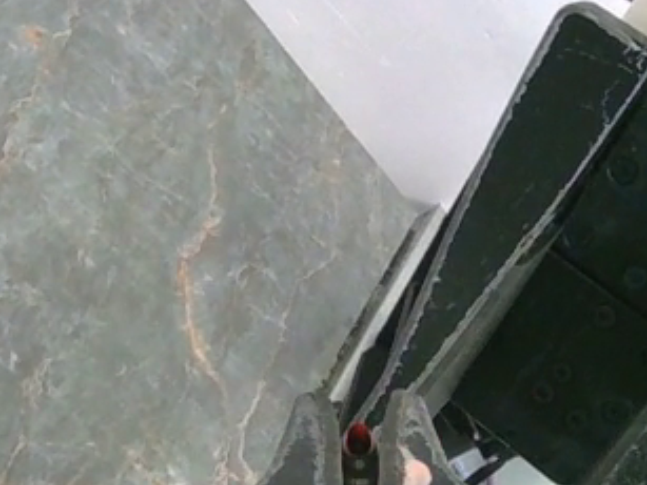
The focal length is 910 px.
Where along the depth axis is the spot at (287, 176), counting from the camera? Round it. Approximately 66cm.
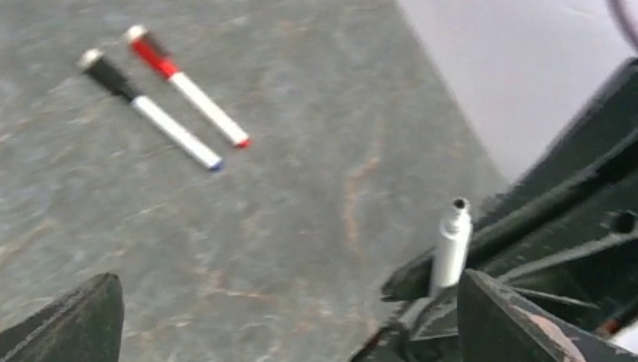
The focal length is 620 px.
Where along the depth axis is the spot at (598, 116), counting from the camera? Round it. Approximately 23cm.
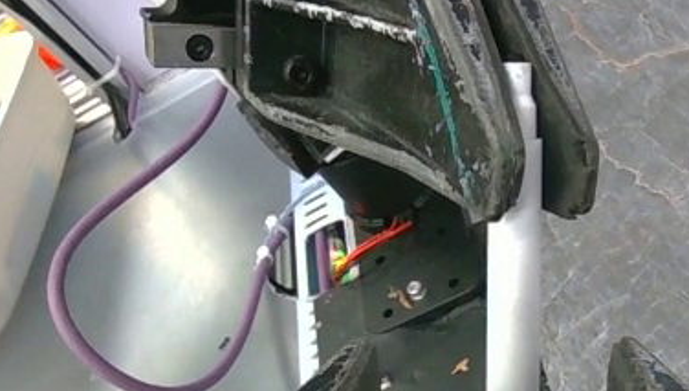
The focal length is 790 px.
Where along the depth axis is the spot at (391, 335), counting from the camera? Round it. Approximately 42cm.
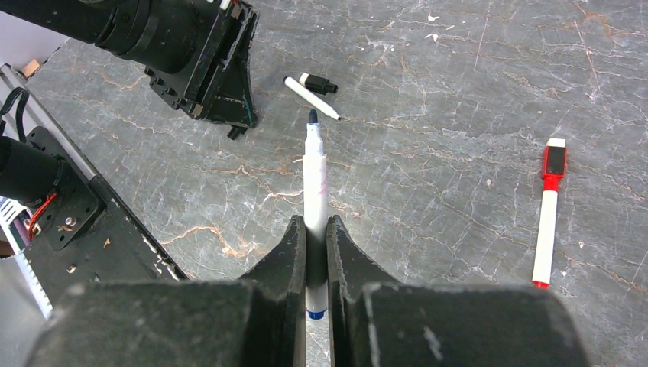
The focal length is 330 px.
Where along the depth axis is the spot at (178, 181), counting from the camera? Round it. Approximately 35cm.
